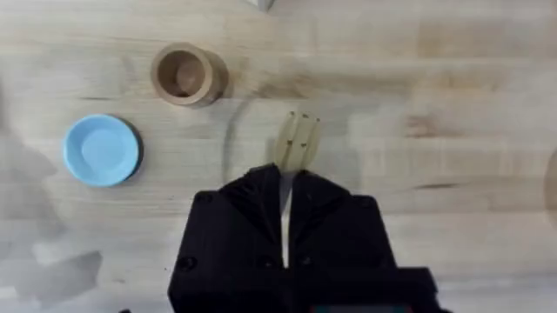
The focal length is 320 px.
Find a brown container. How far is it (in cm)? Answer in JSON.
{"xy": [186, 76], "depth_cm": 33.8}
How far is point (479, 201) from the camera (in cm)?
38.9
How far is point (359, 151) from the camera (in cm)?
37.3
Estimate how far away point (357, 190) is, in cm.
37.7
